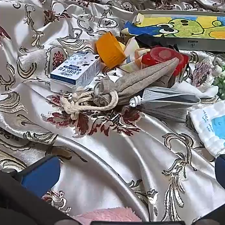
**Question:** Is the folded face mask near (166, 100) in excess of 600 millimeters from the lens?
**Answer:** no

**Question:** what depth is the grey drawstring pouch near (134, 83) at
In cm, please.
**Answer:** 35.2 centimeters

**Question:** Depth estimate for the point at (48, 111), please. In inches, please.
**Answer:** 13.1 inches

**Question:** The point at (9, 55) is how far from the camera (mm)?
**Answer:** 419 millimeters

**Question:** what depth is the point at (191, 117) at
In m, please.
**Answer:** 0.372 meters

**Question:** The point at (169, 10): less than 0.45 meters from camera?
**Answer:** no

